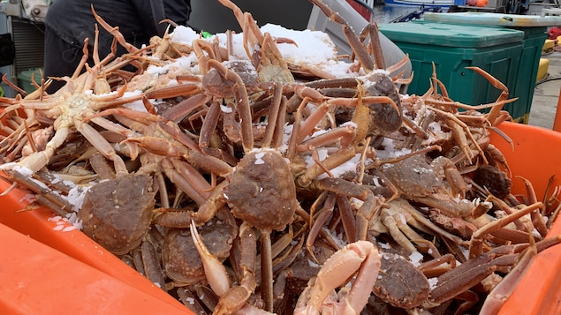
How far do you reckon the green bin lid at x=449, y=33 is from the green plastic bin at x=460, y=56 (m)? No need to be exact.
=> 0.2 m.
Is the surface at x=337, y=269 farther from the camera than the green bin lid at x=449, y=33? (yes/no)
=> No.
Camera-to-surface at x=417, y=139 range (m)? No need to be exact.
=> 3.4 m.
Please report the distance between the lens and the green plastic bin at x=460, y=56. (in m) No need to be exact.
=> 4.8 m.
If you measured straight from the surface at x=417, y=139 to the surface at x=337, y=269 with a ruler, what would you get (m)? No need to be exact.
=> 1.1 m.
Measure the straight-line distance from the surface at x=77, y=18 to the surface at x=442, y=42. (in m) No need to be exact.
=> 2.4 m.
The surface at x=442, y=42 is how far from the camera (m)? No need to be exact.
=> 4.8 m.
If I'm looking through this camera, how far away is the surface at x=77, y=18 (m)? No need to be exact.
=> 4.5 m.
